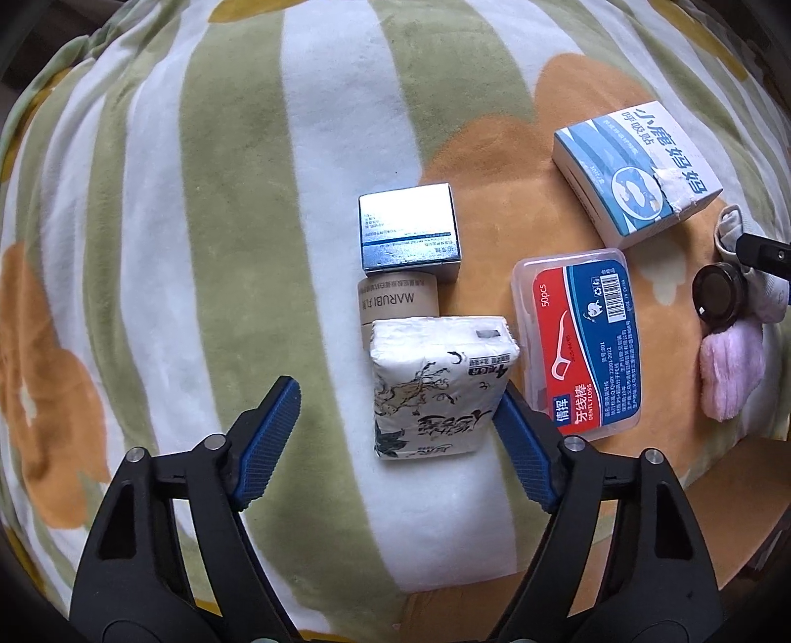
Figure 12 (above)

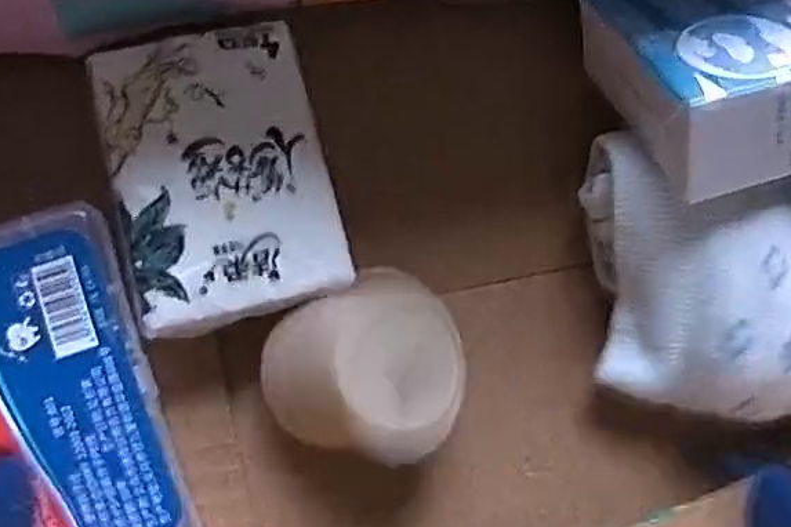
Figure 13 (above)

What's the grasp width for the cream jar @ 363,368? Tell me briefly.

The physical width of the cream jar @ 363,368 comes out to 0.045 metres.

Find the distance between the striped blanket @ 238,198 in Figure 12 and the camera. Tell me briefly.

Measured from the camera, the striped blanket @ 238,198 in Figure 12 is 0.153 metres away.

